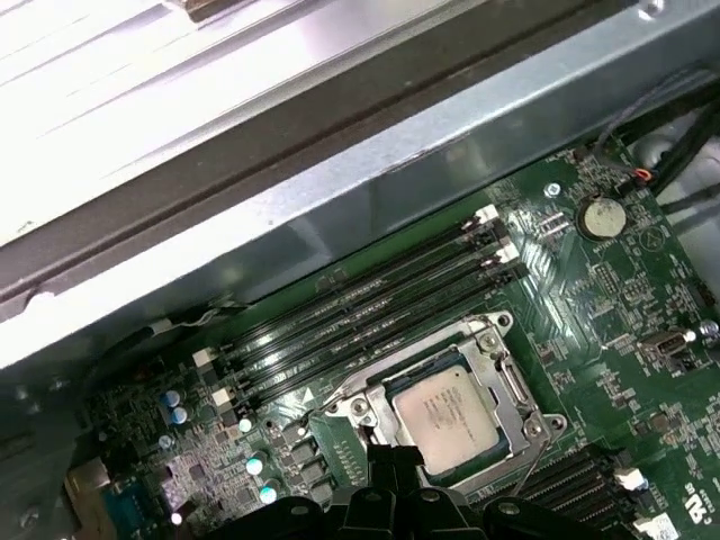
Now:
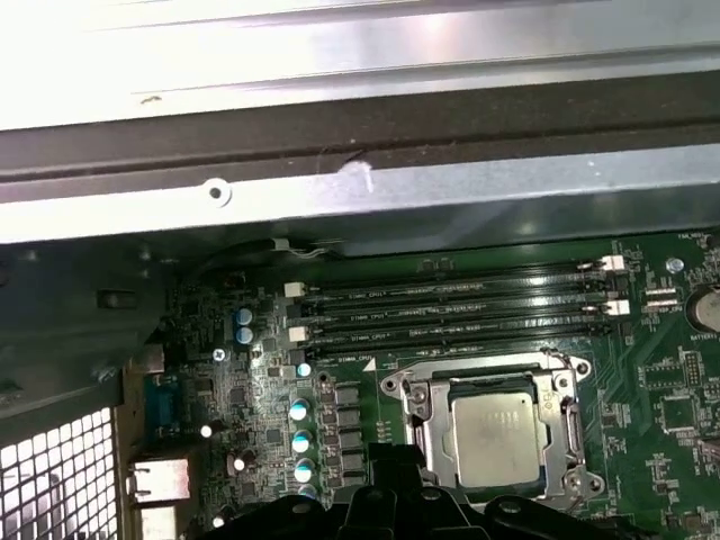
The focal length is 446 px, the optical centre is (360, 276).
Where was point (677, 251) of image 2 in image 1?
[551, 175]
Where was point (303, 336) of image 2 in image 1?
[227, 397]
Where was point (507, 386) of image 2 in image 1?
[439, 365]
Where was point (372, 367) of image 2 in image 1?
[310, 396]
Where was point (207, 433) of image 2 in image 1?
[178, 520]
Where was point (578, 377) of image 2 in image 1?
[503, 330]
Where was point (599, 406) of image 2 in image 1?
[534, 349]
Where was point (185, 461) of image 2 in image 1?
out of view
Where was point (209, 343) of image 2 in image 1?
[153, 434]
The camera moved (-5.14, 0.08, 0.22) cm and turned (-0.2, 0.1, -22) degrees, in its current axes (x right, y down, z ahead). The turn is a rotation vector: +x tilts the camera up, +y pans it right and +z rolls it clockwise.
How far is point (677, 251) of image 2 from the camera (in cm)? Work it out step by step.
In image 1: (551, 175)
Lens distortion: small
With the camera's turn undone = (551, 175) rotated by (0.2, -0.1, 22) degrees = (574, 252)
Disparity in x = 574 - 677 = -103 px
Pixels from centre = 574 - 360 = 214 px
Depth = (focal length × move right - pixels from centre × move ahead) / disparity = (446 × (-5.14) - 214 × 0.22) / (-103) = (-2292.44 - 47.08) / (-103) = -2339.52 / (-103) = 22.7 cm
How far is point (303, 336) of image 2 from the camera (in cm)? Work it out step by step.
In image 1: (227, 397)
Lens distortion: small
With the camera's turn undone = (227, 397) rotated by (0.2, -0.1, 22) degrees = (191, 337)
Disparity in x = 191 - 303 = -112 px
Pixels from centre = 191 - 360 = -169 px
Depth = (focal length × move right - pixels from centre × move ahead) / disparity = (446 × (-5.14) - (-169) × 0.22) / (-112) = (-2292.44 - (-37.18)) / (-112) = -2255.26 / (-112) = 20.1 cm
